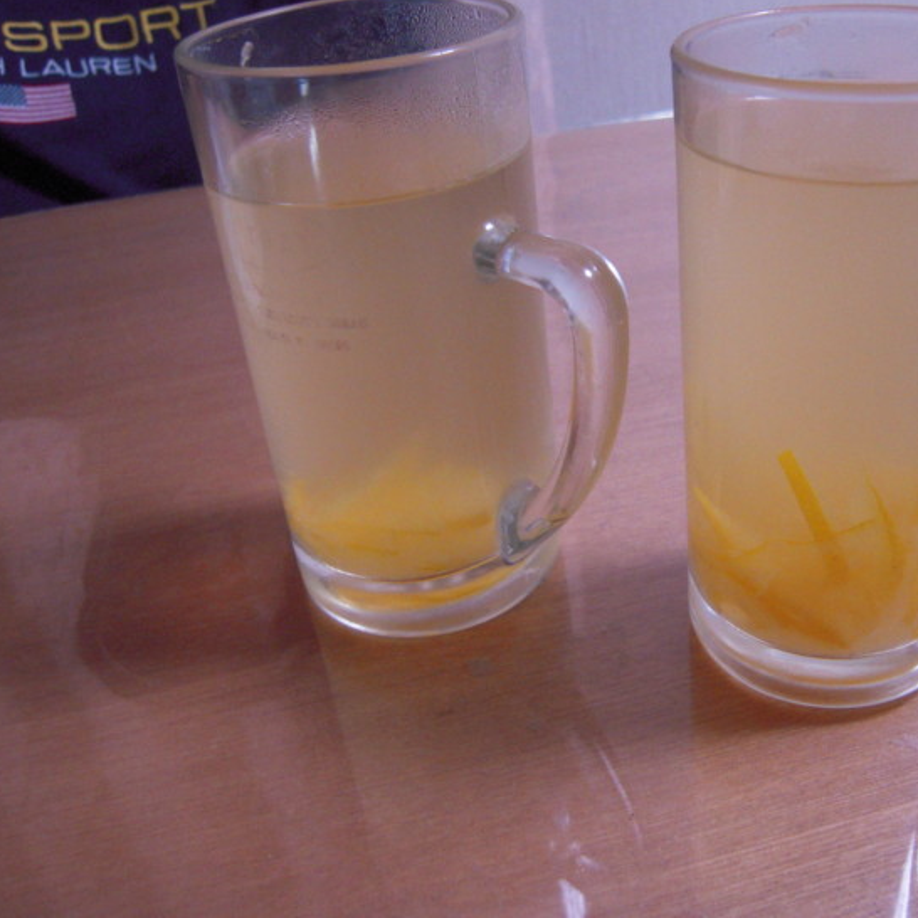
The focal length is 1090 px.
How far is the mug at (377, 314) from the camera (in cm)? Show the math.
Edges: (345, 0), (498, 616)
Real size ~ 16.3 cm
Apparent size = sqrt((498 - 345)**2 + (616 - 0)**2) = 635 px
Distance = focal length * real size / apparent size = 1090 * 16.3 / 635 = 28.0 cm
